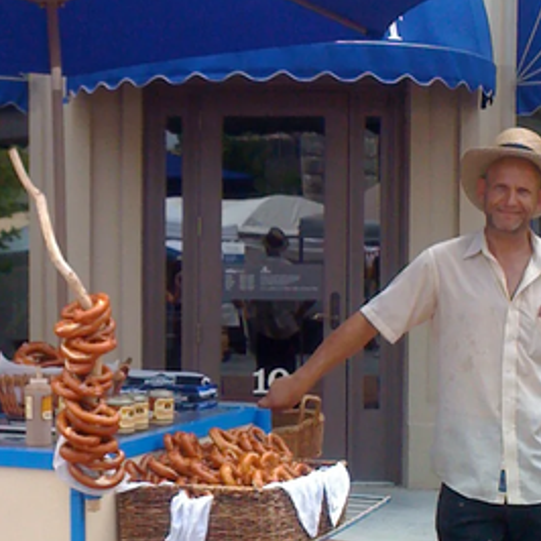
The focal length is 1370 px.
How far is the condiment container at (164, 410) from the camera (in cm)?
415.2
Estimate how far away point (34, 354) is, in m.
4.293
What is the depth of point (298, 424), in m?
5.254
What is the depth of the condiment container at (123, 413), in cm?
394.1
